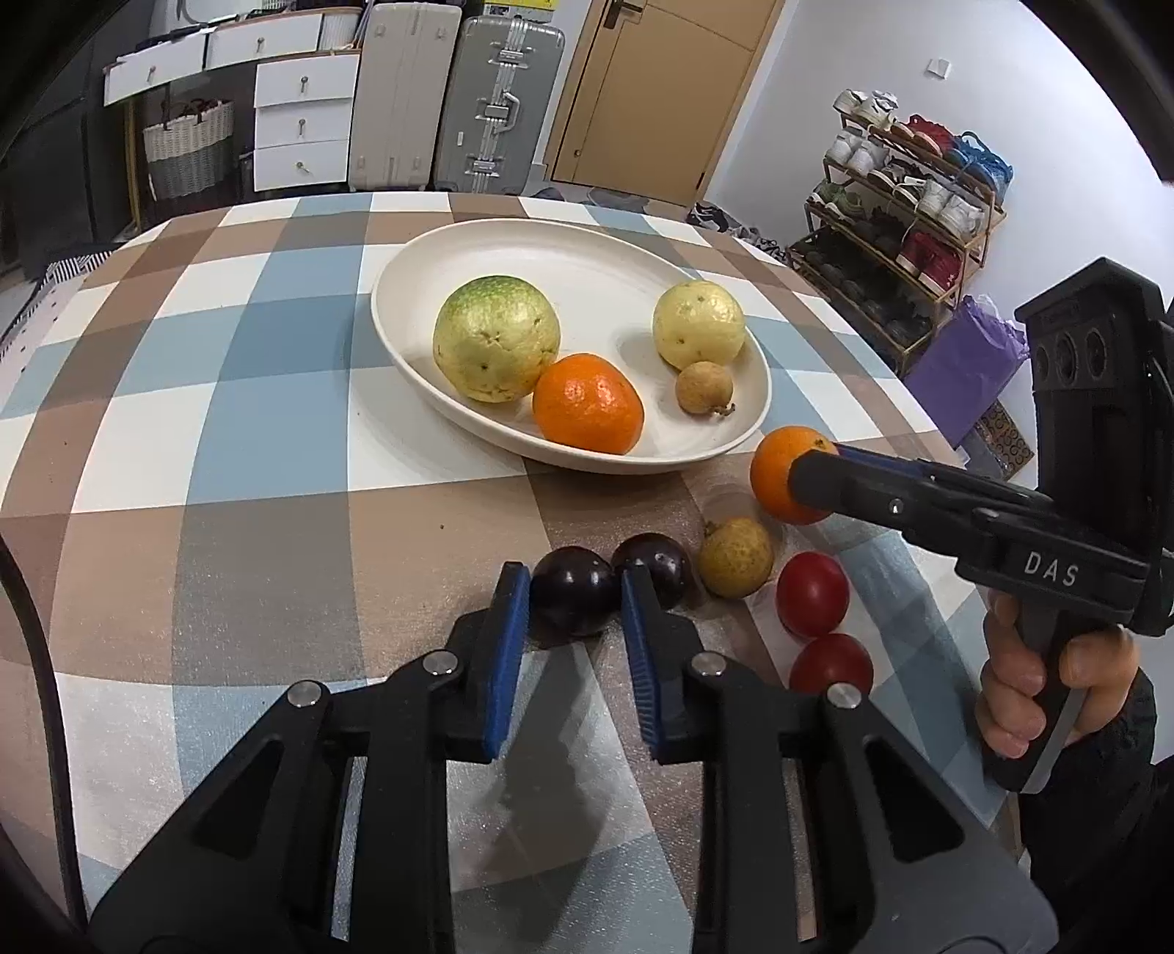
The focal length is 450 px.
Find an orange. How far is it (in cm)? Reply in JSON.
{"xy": [585, 405], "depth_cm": 16.6}
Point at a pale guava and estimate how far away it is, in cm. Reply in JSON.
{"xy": [495, 336], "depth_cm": 16.1}
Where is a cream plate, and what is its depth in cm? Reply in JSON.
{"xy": [601, 282], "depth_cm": 29.7}
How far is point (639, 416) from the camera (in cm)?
17.7
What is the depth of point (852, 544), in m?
0.211
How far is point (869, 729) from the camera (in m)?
0.053
